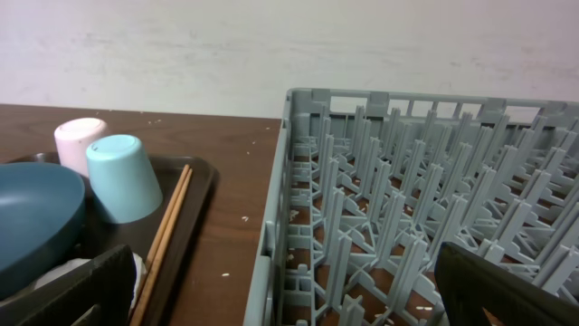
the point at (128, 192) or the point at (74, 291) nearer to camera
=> the point at (74, 291)
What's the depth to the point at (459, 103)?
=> 45.2 cm
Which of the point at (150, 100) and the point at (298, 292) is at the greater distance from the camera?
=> the point at (150, 100)
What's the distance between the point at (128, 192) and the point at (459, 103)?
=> 47.7 cm
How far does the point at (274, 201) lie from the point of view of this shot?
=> 22.4 cm
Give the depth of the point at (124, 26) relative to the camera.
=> 54.2 cm
